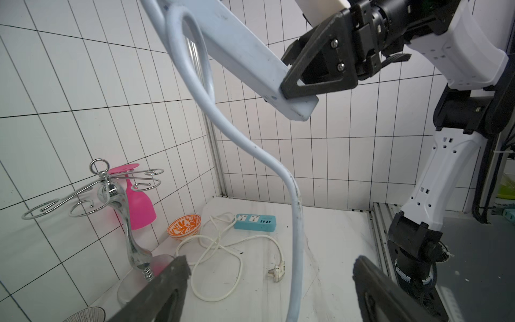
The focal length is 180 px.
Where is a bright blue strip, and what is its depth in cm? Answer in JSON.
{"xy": [255, 222], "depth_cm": 63.0}
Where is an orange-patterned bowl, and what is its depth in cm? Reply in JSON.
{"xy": [184, 227], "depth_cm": 64.9}
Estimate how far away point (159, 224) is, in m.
0.64
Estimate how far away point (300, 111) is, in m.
0.19
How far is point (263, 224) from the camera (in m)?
0.62
